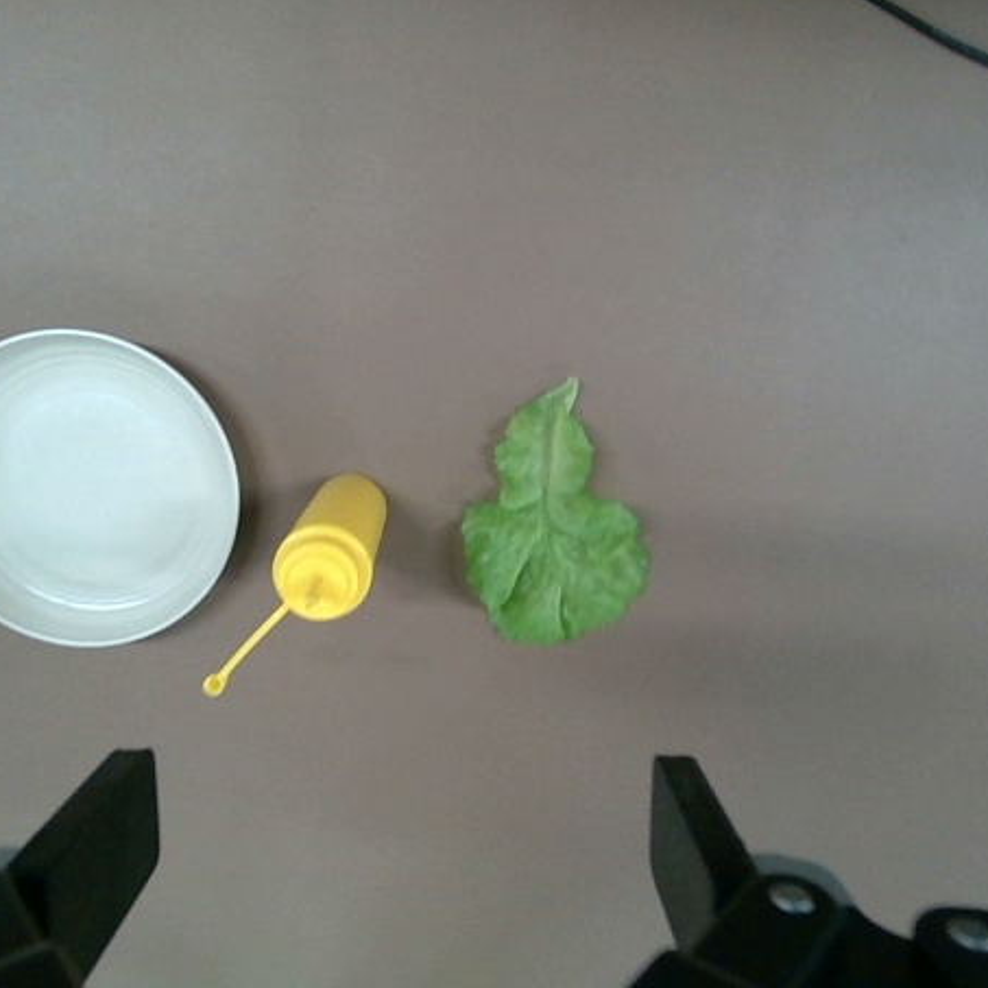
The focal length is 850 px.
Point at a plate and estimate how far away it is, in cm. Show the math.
Pixel: (73, 476)
Opposite edges: (76, 330), (76, 644)
Size in pixels = 644 - 330 = 314 px
Physical size ≈ 19.8 cm
Distance from the camera = focal length · physical size / size in pixels = 850 · 19.8 / 314 = 53.6 cm
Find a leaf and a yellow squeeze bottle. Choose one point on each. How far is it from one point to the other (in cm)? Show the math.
Leaf: pixel (557, 552), depth ≈ 53.6 cm
Yellow squeeze bottle: pixel (323, 561), depth ≈ 39.5 cm
Difference in the image plane ≈ 12.4 cm
Depth difference = 53.6 - 39.5 = 14.1 cm
Straight-line distance = √(difference in the image plane² + depth difference²) = √(12.4² + 14.1²) = 18.8 cm
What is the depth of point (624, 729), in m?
0.575
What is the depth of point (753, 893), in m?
0.106
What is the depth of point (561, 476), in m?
0.525
